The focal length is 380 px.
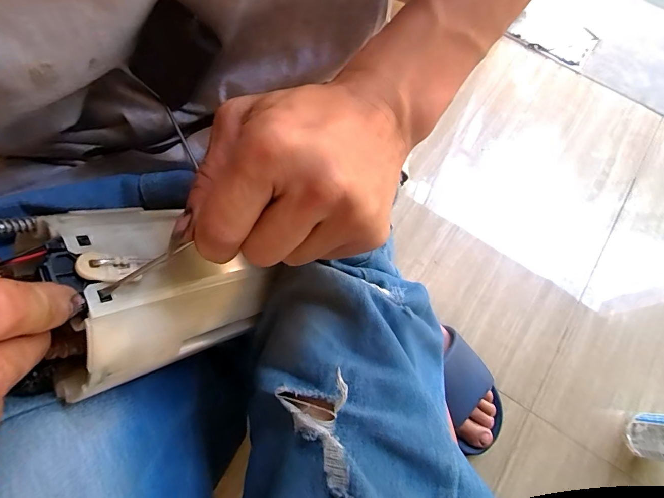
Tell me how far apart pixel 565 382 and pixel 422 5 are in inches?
22.82

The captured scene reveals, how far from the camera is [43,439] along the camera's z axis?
0.685 ft

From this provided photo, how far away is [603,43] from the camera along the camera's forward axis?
801 mm

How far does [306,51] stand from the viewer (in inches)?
9.43

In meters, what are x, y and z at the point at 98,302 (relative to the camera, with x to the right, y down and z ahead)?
(-0.109, 0.025, 0.188)

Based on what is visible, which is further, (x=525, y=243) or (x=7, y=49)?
(x=525, y=243)

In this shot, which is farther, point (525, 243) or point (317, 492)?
point (525, 243)

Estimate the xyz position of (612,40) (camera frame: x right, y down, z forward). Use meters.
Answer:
(0.626, -0.466, 0.798)

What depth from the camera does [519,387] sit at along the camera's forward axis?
557mm

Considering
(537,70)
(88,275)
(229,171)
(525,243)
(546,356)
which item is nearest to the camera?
(229,171)

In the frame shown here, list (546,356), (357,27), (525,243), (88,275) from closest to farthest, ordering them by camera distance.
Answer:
(88,275)
(357,27)
(546,356)
(525,243)

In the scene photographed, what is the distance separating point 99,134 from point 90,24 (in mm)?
91

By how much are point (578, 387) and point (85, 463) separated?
2.055 ft

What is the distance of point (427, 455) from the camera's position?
19.8cm

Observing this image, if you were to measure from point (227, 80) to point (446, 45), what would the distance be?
140mm

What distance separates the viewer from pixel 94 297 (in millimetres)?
188

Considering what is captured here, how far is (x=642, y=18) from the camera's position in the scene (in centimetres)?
81.5

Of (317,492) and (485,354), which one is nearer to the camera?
(317,492)

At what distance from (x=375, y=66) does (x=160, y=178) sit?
0.507 feet

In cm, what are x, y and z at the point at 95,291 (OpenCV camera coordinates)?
(-11.0, 2.0, 18.9)

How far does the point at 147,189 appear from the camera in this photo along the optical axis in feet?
0.844

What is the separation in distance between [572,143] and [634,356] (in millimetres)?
404

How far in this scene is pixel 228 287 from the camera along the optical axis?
0.787ft
